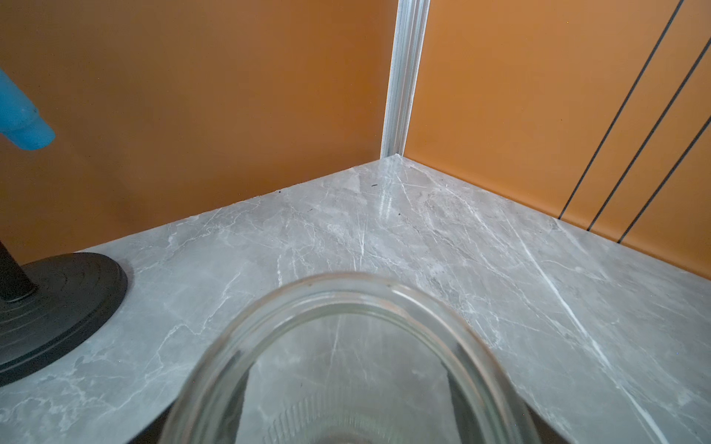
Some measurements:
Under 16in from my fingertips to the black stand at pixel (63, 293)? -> Yes.
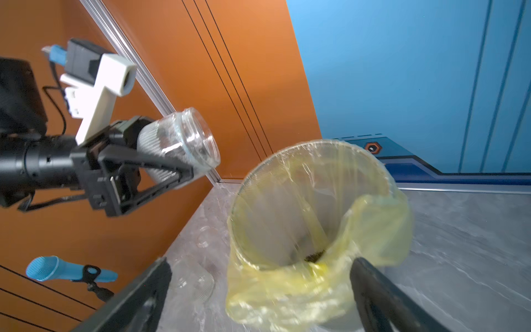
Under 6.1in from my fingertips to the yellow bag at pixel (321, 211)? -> No.
